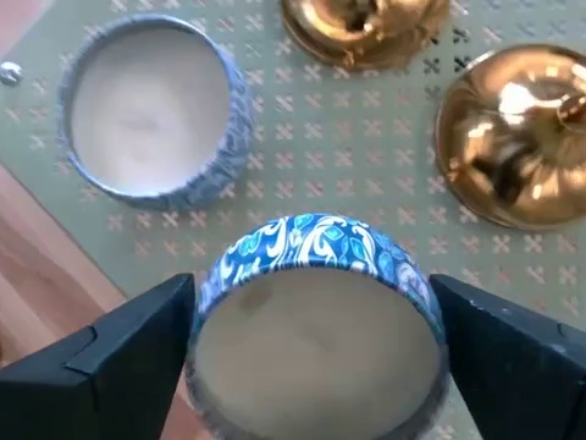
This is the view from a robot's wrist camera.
A string stretched from the blue-and-white patterned round tin located at (x=309, y=311) to the spot at pixel (x=294, y=381) would measure 0.019m.
A string stretched from the spot at pixel (x=209, y=397) to the spot at pixel (x=244, y=172) would measure 0.085m.
A string stretched from the spot at pixel (x=232, y=136) to the spot at pixel (x=390, y=309) would measure 0.069m.
A string stretched from the spot at pixel (x=53, y=141) to the spot at pixel (x=48, y=220) would measure 0.191m.
The blue-and-white patterned round tin located at (x=309, y=311) lies at roughly 0.091m from the camera.
Of the spot at pixel (x=294, y=381) and the spot at pixel (x=53, y=141), the shallower in depth is the spot at pixel (x=294, y=381).
The front-to-back separation from the spot at pixel (x=232, y=136) back to the spot at pixel (x=48, y=220) is 0.197m.
Between the spot at pixel (x=244, y=172) and the spot at pixel (x=209, y=397), the one closer to the camera is the spot at pixel (x=209, y=397).
